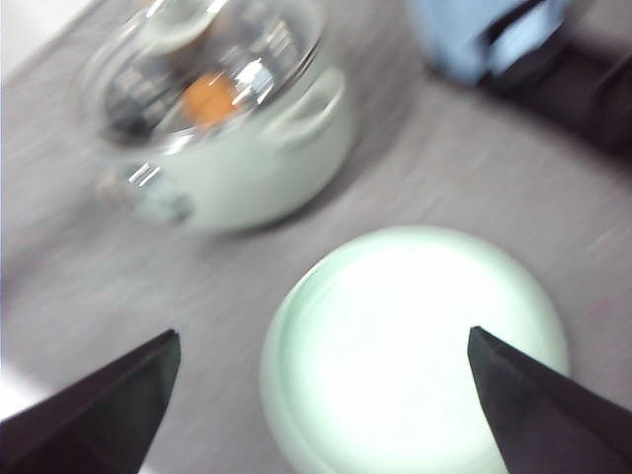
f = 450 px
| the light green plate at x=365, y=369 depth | 33.0 centimetres. |
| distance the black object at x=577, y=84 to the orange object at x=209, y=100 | 34.8 centimetres. |
